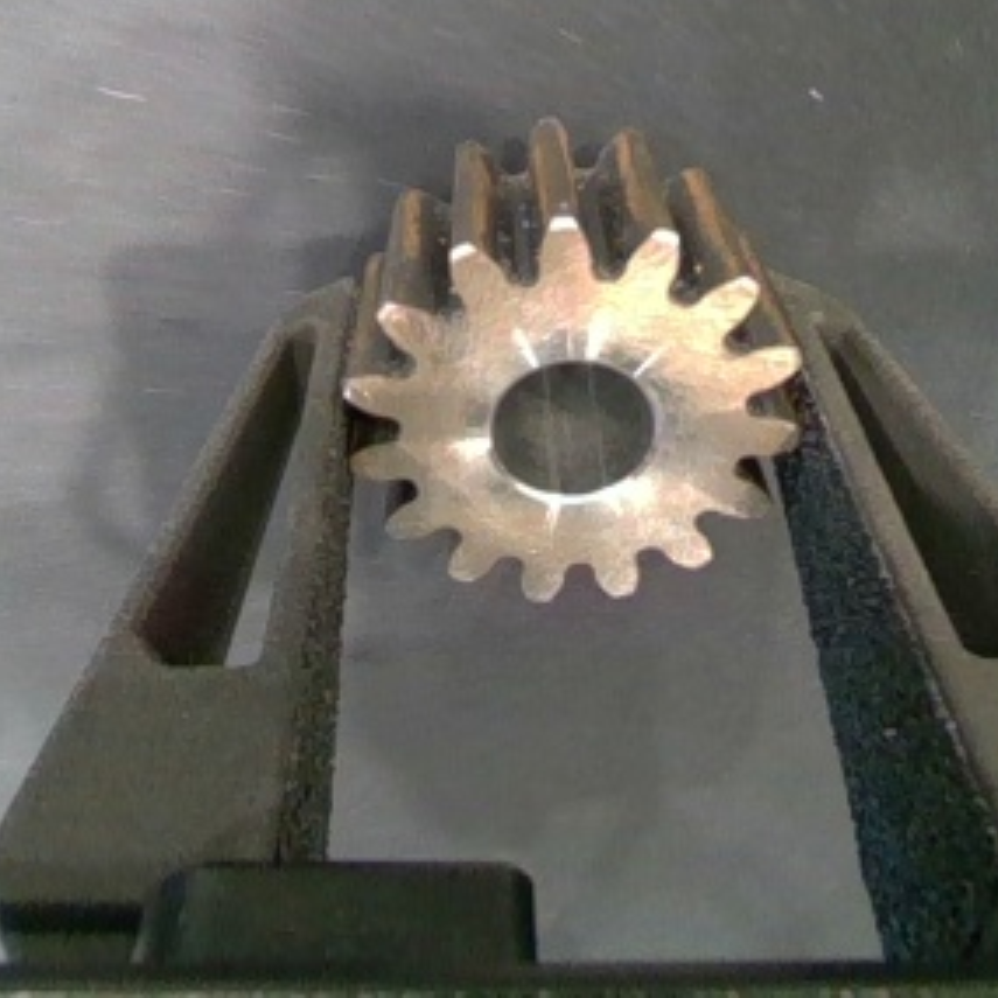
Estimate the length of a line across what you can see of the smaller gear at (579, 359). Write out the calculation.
Physical span ≈ 4.7 cm
Edge pixels: (532, 595), (623, 139)
Apparent span = √((623 − 532)² + (595 − 139)²) = 465 px
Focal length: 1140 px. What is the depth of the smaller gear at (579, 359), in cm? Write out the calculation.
Distance = focal length × physical span / apparent span = 1140 × 4.7 / 465 = 11.5 cm
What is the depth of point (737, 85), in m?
0.12
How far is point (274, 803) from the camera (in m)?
0.07
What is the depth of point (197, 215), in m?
0.13
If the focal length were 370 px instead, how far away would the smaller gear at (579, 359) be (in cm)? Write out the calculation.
Distance = focal length × physical span / apparent span = 370 × 4.7 / 465 = 3.7 cm
